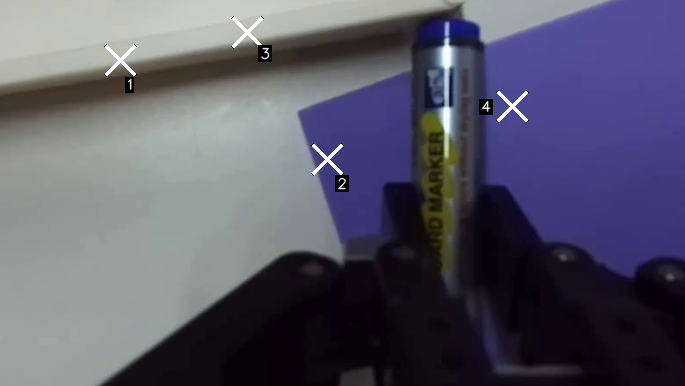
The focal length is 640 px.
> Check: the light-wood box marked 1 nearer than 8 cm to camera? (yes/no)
No
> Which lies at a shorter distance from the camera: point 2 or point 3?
Point 3
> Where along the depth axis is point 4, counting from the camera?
18.3 cm
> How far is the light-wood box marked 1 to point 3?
3.2 cm
